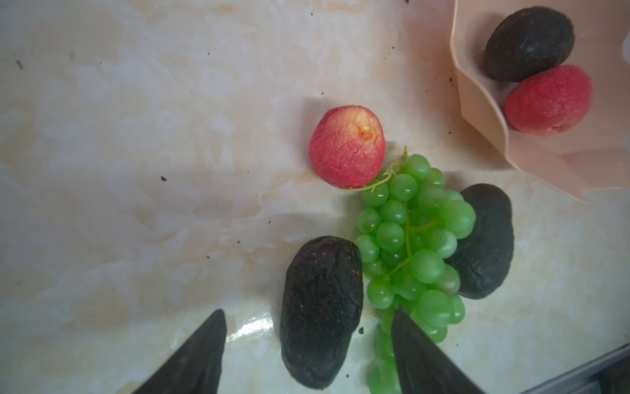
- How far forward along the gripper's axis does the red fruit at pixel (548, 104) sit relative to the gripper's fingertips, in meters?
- 0.146 meters
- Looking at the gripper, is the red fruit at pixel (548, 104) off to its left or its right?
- Right
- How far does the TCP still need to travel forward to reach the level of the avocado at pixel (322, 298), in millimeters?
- 28 millimeters
